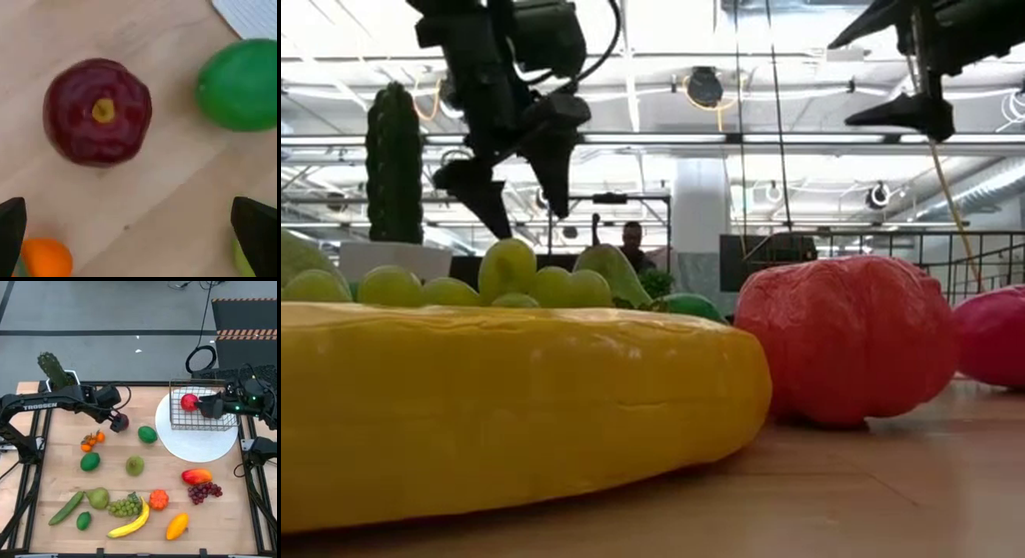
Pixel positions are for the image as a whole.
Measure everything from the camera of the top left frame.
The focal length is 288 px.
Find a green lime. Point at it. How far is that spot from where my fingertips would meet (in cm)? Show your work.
Where the fingertips would meet: at (127, 212), depth ≈ 11.0 cm
Green lime: at (254, 84), depth ≈ 18.9 cm
Ahead = object depth - fingertip depth = 18.9 - 11.0 = 7.9 cm
Right of the fingertips ≈ 9.2 cm
Down from the fingertips ≈ -7.0 cm
Straight-line distance = √(ahead² + right² + down²) = √(7.9² + 9.2² + (-7.0)²) = 14.0 cm
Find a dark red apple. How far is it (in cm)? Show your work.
Pixel: (97, 112)
Edge pixels: (43, 112), (151, 112)
Span in the image = 151 - 43 = 108 px
Actual span ≈ 6.1 cm
Depth = focal length × actual span / span in the image = 288 × 6.1 / 108 = 16.3 cm
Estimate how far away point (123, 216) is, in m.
0.24
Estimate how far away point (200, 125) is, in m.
0.25
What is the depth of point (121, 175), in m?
0.24
